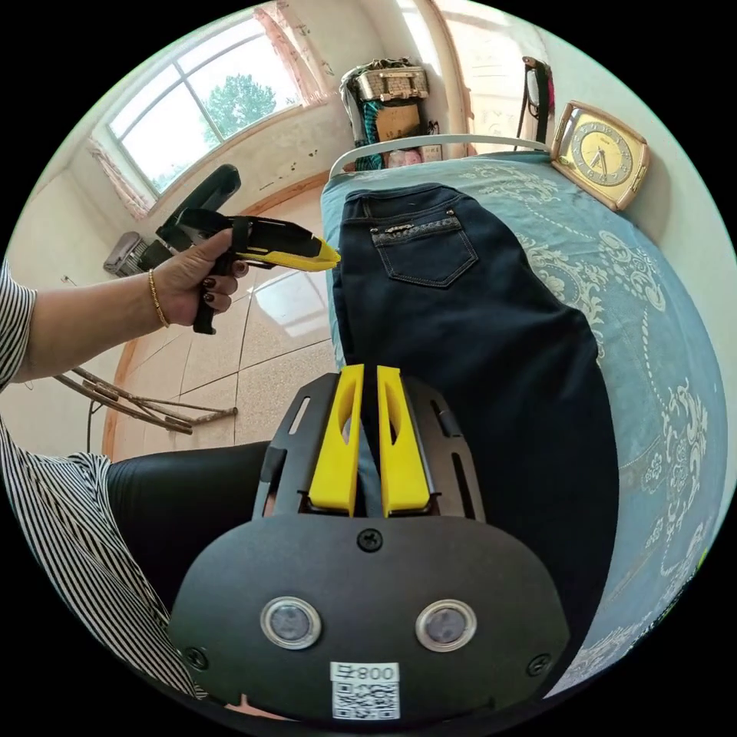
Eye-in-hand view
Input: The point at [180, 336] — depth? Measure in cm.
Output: 191.5 centimeters
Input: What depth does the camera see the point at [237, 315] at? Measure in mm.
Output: 1700 millimeters
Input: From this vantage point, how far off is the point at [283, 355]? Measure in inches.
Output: 54.2 inches
